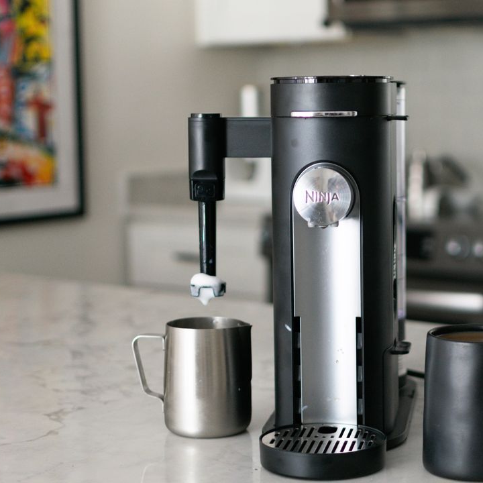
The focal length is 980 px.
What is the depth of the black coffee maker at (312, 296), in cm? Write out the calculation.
Edges: (300, 75), (312, 479)
True size: about 39.2 cm
Size in the image = sqrt((312 - 300)^2 + (479 - 75)^2) = 404 px
Depth = focal length * true size / size in the image = 980 * 39.2 / 404 = 95.1 cm
